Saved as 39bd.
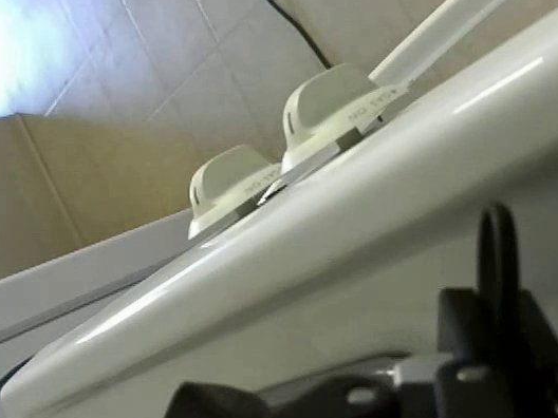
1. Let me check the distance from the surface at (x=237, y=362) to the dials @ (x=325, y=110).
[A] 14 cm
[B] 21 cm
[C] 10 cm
[C] 10 cm
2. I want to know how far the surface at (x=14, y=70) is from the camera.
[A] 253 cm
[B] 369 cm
[A] 253 cm
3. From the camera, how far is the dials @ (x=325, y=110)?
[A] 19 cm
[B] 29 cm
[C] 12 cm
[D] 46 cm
[B] 29 cm
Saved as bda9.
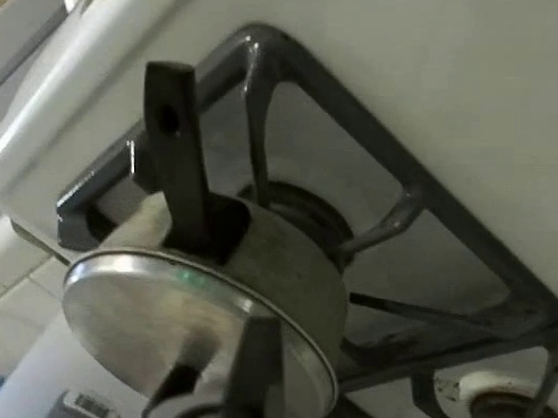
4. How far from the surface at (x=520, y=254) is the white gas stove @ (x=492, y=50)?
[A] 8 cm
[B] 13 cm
[B] 13 cm
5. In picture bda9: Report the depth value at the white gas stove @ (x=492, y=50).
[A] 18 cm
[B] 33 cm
[B] 33 cm
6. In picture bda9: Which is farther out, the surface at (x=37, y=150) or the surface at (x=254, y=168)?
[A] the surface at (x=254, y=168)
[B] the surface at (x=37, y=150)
[B] the surface at (x=37, y=150)
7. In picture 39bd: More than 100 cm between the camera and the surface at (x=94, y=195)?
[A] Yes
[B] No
[A] Yes
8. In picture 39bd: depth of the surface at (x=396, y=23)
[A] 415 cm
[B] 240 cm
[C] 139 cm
[C] 139 cm
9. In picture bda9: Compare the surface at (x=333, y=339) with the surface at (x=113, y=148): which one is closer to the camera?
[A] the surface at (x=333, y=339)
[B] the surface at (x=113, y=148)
[A] the surface at (x=333, y=339)
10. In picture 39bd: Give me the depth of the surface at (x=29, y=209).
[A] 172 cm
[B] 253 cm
[B] 253 cm
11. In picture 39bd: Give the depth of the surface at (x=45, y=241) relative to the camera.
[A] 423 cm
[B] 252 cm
[B] 252 cm
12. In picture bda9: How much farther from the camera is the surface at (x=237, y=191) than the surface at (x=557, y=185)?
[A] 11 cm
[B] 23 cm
[A] 11 cm
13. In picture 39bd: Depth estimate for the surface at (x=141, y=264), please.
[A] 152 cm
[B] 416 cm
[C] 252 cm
[A] 152 cm
